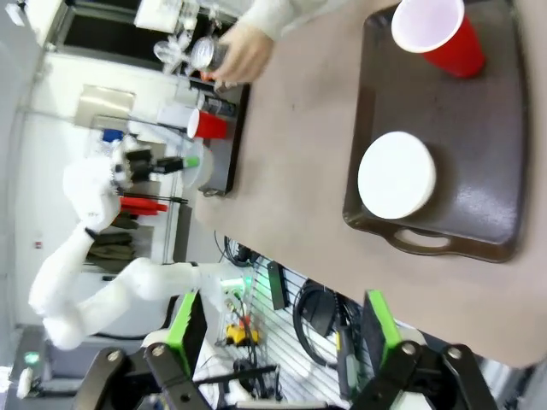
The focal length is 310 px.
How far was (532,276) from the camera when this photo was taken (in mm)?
257

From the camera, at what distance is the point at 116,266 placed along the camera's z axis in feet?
12.851

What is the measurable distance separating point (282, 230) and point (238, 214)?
222 millimetres

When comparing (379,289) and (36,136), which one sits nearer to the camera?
(379,289)

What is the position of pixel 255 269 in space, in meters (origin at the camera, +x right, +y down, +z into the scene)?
(-0.065, 0.199, 1.047)

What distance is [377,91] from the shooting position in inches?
18.77

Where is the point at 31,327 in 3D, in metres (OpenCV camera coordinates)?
(-3.882, 1.861, 3.616)

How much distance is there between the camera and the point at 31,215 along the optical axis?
3590 millimetres

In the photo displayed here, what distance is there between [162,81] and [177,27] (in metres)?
1.768

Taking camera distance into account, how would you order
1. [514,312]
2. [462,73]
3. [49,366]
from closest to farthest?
1. [514,312]
2. [462,73]
3. [49,366]

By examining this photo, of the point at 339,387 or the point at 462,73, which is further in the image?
the point at 339,387

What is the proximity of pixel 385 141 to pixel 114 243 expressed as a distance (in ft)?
13.965

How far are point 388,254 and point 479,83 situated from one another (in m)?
0.281

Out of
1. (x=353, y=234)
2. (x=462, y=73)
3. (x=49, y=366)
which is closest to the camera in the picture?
(x=462, y=73)

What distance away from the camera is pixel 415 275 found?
397 mm

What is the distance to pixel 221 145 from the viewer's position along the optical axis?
1.022 meters

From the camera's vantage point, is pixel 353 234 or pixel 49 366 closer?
pixel 353 234

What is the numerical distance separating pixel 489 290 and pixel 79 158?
4.809 m

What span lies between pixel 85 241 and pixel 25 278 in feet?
14.793

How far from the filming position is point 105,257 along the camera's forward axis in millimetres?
3824

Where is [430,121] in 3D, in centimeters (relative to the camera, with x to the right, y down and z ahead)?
(22.1, -12.7, 39.0)

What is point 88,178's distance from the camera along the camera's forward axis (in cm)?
65.6

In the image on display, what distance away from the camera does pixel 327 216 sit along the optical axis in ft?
1.851
